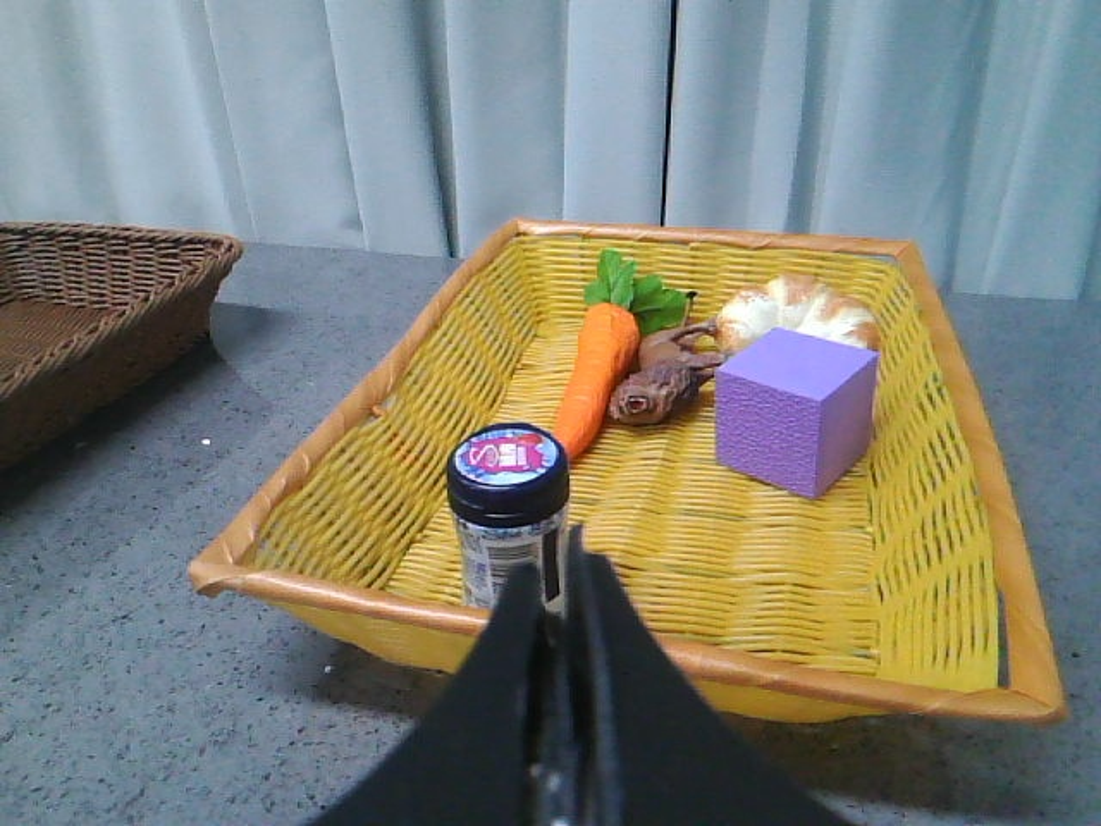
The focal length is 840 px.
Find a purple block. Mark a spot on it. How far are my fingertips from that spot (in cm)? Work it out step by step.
Where the fingertips would meet: at (566, 625), depth ≈ 11.7 cm
Purple block: at (793, 394), depth ≈ 40.9 cm
Forward = object depth − fingertip depth = 40.9 − 11.7 = 29.2 cm
Right of the fingertips ≈ 11.7 cm
Down from the fingertips ≈ -3.1 cm
Distance = √(forward² + right² + down²) = √(29.2² + 11.7² + (-3.1)²) = 31.6 cm
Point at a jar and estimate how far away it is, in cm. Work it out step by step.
Position in the image: (510, 468)
Edge pixels: (455, 517), (566, 517)
Size in pixels = 566 − 455 = 111 px
True size ≈ 4.3 cm
Distance = focal length × true size ÷ size in pixels = 840 × 4.3 ÷ 111 = 32.5 cm
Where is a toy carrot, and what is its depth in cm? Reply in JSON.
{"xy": [628, 308], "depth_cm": 55.8}
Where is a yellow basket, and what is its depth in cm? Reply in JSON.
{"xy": [857, 601], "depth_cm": 36.6}
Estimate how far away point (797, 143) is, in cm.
67.1
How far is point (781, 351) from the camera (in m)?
0.444
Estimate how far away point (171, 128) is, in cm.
80.2
